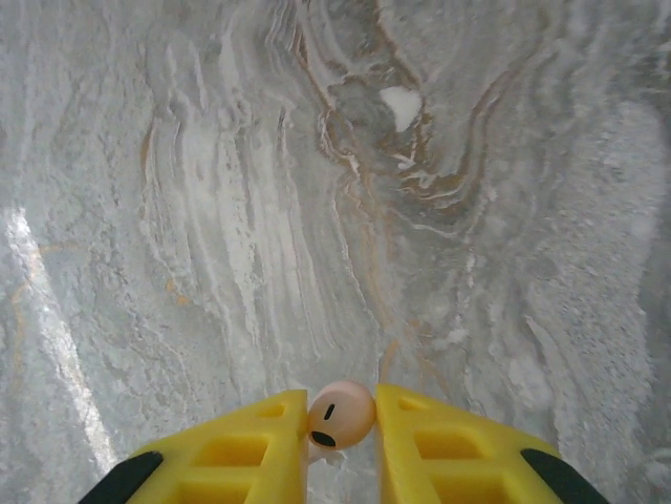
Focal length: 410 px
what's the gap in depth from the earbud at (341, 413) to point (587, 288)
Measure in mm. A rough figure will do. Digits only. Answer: 96
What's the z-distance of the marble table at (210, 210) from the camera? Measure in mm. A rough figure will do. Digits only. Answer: 167
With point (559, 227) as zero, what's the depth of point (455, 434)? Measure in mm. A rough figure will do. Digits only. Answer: -116
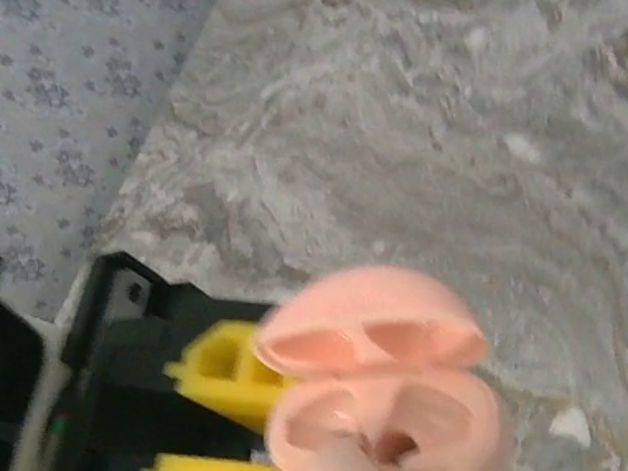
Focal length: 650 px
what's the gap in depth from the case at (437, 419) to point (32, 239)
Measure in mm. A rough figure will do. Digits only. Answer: 576
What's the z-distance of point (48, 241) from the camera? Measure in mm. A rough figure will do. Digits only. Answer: 709
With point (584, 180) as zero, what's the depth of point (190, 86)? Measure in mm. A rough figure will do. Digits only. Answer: 327
